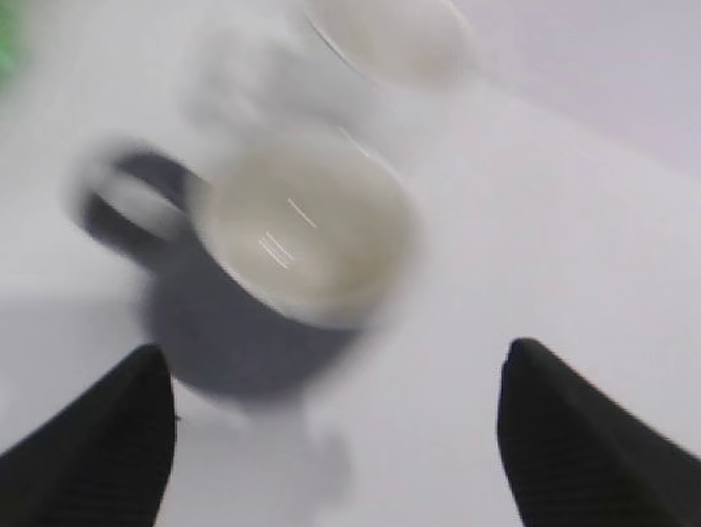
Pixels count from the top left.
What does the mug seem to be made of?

It looks like glazed ceramic.

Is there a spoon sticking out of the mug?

No, there isn't.

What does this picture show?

A blurry view past two black gripper fingers shows a dark mug with a cream inside on a pale surface, with another pale, round-rimmed item partly in view behind it.

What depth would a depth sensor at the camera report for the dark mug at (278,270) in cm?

27.8

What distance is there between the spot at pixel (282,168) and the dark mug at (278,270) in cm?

5.8

